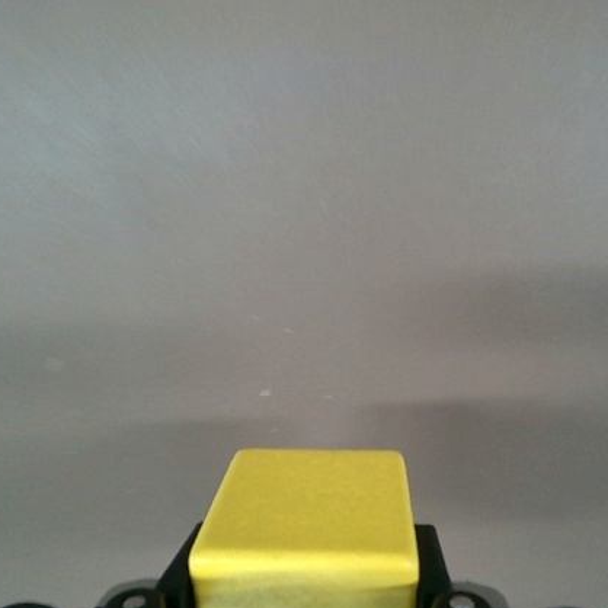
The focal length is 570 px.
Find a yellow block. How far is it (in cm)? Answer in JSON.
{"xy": [304, 566], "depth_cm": 12.5}
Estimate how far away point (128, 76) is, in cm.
22.8
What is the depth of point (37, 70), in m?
0.229
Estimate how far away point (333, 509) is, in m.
0.140
